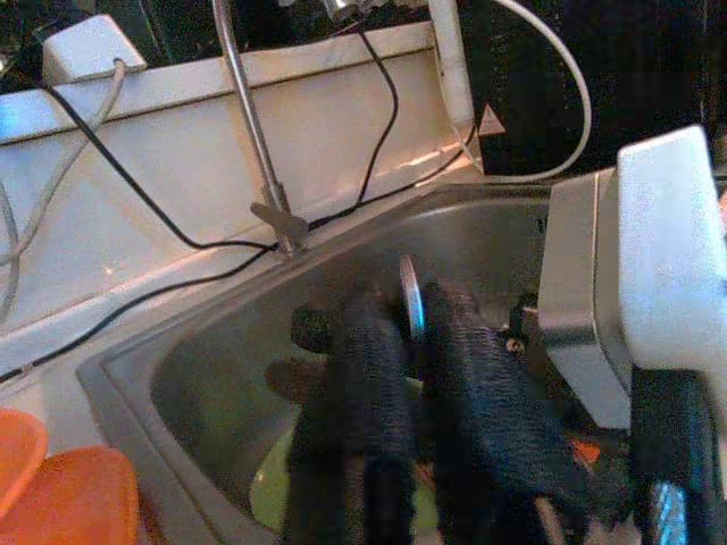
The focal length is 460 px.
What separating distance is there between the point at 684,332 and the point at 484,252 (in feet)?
1.809

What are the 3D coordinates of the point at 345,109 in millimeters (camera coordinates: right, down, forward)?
(-30, -238, 665)

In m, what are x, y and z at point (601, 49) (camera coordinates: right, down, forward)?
(0.245, -0.234, 0.475)

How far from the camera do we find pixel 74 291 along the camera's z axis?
47.1 centimetres

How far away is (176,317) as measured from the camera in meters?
0.468

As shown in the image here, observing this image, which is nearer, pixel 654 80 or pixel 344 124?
pixel 654 80

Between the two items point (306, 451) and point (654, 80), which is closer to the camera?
point (306, 451)

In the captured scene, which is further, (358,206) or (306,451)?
(358,206)

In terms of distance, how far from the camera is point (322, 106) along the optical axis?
0.636m

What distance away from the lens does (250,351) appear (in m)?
0.487

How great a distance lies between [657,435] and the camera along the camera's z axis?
0.070 m

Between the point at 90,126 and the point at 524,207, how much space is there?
0.470 m

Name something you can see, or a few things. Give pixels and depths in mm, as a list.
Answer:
- thin silver utensil (409,298): 89 mm

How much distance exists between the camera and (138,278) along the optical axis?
0.510 meters

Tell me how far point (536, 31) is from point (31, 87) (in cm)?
51.7

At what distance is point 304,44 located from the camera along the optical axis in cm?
57.5

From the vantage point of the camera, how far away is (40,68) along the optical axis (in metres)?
0.433

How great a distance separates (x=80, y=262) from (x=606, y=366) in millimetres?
509
